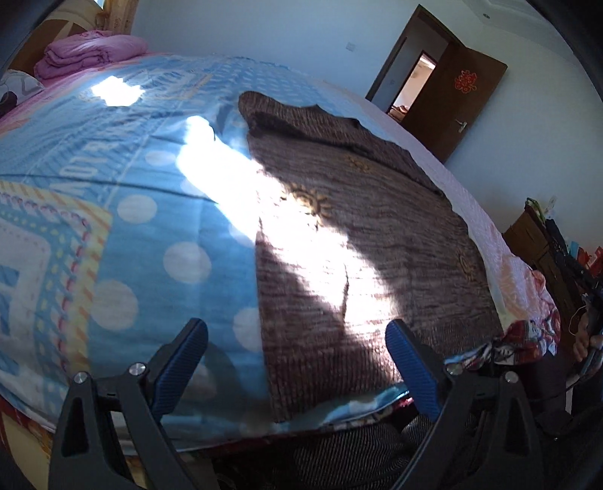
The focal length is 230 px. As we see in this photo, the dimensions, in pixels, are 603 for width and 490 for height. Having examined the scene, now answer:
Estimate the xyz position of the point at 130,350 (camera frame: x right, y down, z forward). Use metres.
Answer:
(-0.084, 0.048, 0.090)

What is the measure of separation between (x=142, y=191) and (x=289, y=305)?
141mm

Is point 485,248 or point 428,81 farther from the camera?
point 428,81

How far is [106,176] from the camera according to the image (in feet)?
0.449

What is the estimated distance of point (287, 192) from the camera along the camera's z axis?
21.4 centimetres

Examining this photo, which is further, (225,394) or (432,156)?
(432,156)

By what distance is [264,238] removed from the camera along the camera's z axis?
17.1 cm

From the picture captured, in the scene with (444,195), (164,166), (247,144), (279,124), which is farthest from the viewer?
(444,195)

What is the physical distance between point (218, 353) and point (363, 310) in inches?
4.54

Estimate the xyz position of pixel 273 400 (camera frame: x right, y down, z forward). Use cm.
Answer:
(-1.3, 8.5, 12.0)

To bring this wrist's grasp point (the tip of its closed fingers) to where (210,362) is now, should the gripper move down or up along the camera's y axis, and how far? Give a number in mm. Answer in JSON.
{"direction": "down", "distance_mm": 22}

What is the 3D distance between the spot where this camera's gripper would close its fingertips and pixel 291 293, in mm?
28

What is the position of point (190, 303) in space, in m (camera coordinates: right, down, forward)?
(-0.060, 0.027, 0.124)

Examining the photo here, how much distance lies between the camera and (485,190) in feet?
5.488

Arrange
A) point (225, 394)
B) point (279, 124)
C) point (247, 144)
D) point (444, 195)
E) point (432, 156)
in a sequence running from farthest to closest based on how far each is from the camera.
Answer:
1. point (432, 156)
2. point (444, 195)
3. point (279, 124)
4. point (247, 144)
5. point (225, 394)

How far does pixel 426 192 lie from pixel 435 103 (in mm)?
2819

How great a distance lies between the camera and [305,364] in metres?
0.136

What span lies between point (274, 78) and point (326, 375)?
0.888 meters

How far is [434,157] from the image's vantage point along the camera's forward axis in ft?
2.635

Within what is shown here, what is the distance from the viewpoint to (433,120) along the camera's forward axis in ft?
6.841

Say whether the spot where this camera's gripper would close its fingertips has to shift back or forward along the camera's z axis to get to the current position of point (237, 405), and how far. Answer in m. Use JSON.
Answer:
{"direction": "back", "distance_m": 0.022}

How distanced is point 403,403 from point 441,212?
13.44 inches

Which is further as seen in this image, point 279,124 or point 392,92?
point 392,92

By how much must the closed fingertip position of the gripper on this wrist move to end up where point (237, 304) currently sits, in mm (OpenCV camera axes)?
(-34, -6, 7)

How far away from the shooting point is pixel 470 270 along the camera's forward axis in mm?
295

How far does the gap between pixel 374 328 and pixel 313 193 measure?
0.467ft

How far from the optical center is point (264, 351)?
0.420ft
